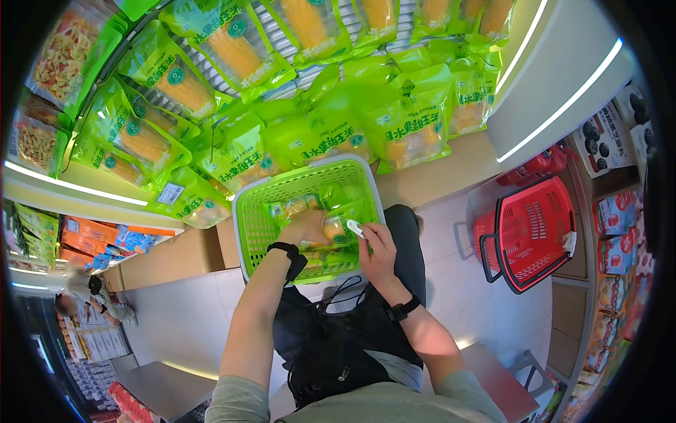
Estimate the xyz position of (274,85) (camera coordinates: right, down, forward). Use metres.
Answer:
(-0.116, -0.235, 0.374)

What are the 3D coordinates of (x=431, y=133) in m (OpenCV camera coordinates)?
(0.237, -0.169, 0.463)

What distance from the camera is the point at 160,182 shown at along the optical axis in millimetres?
375

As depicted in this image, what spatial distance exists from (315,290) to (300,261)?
626 millimetres

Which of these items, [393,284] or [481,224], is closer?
[393,284]

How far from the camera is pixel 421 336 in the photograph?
0.358m

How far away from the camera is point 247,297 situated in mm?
317

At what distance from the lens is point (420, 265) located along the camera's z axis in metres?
0.522

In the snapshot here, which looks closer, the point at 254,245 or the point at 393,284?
the point at 393,284

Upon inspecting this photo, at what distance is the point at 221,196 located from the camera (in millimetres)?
589

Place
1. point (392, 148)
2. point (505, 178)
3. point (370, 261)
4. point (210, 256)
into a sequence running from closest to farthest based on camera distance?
1. point (370, 261)
2. point (392, 148)
3. point (210, 256)
4. point (505, 178)

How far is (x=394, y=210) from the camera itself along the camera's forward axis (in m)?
0.580

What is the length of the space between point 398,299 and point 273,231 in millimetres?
460

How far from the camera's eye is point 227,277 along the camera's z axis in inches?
48.38

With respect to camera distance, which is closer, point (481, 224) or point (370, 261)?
point (370, 261)

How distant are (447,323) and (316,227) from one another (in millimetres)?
992

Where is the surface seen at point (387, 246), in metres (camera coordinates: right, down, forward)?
(0.104, 0.081, 0.398)

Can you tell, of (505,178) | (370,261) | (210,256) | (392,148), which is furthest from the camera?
(505,178)

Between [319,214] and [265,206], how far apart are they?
210 mm

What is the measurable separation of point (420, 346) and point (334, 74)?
628 mm

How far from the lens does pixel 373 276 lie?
407 millimetres

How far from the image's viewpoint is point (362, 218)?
1.904 feet

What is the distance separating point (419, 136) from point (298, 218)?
1.182 ft
